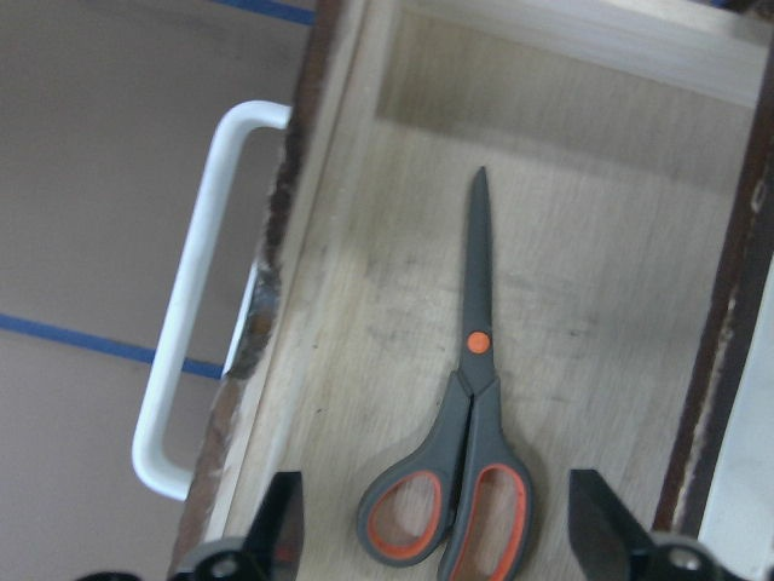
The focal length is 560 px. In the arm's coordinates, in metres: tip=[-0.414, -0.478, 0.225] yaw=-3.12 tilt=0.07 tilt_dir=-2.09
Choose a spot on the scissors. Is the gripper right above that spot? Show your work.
Scissors: at (463, 456)
Going straight down, the gripper lands at: (409, 404)
Gap right in the picture ≈ 0.024 m
Gap up in the picture ≈ -0.024 m
Picture right, in the arm's axes = (cos(yaw), sin(yaw)) = (cos(-3.12), sin(-3.12)) = (-1.000, -0.022)
Picture up, in the arm's axes = (-sin(yaw), cos(yaw)) = (0.022, -1.000)
Move = gap right × picture right + gap up × picture up = 0.024 × (-1.000, -0.022) + (-0.024) × (0.022, -1.000) = (-0.025, 0.023) m
New position = tip + move = (-0.414, -0.478) + (-0.025, 0.023) = (-0.439, -0.455) m
Length of the move = √((-0.025)² + 0.023²) = 0.034 m
Lined up (within 0.02 m)? 0.034 ≥ 0.02, so no
